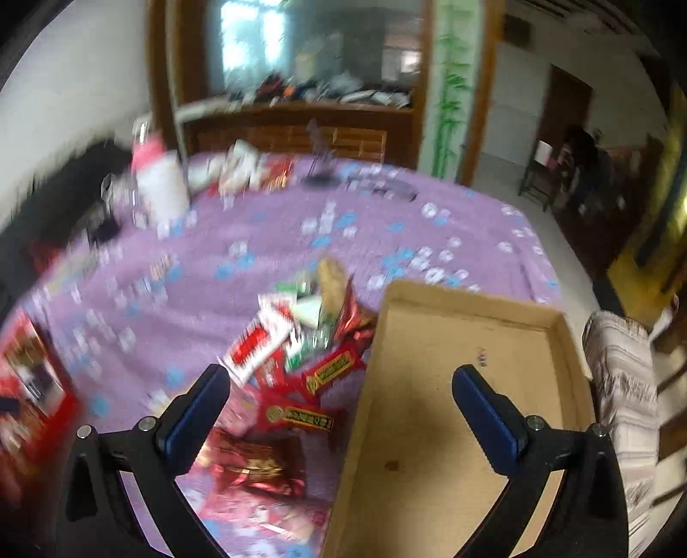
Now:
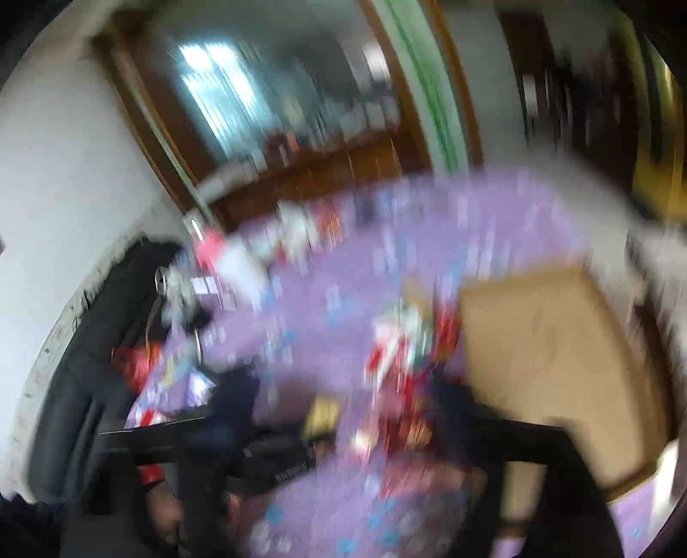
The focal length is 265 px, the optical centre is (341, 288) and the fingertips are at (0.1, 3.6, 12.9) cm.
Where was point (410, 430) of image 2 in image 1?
[256, 452]
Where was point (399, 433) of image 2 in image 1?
[237, 449]
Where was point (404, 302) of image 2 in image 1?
[310, 287]
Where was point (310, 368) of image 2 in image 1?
[178, 316]
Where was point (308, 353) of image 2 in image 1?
[184, 298]
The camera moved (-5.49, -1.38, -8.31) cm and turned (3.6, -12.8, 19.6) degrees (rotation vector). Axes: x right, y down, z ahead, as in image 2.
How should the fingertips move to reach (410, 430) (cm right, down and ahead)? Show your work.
Same point in image 1: (256, 452)
Lens distortion: large, but it has little effect on this depth
Without the rotation = (256, 452) rotated by (-3.6, 12.8, -19.6) degrees = (377, 481)
Shift in y = 481 - 430 = 51 px
Pixels from centre = 481 - 288 = 193 px
Depth = (focal length × move down - pixels from centre × move ahead) / shift = (265 × (-1.38) - 193 × (-8.31)) / 51 = (-365.7 - (-1603.83)) / 51 = 1238.13 / 51 = 24.3 cm
Right of the camera ≈ 7.4 cm
Down from the camera ≈ 14.9 cm
From the fingertips = (right, down, depth) - fingertips = (7.4, 14.9, 24.3) - (0.1, 3.6, 12.9) = (7.3, 11.3, 11.4) cm
Between the fingers? no
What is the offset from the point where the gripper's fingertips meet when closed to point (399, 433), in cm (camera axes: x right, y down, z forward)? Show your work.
Same point in image 1: (237, 449)
Lens distortion: too large to triangulate
Depth by eye ≈ 23.6 cm
Right of the camera ≈ 5.9 cm
Down from the camera ≈ 14.8 cm
From the fingertips = (right, down, depth) - fingertips = (5.9, 14.8, 23.6) - (0.1, 3.6, 12.9) = (5.8, 11.2, 10.7) cm
Between the fingers? no
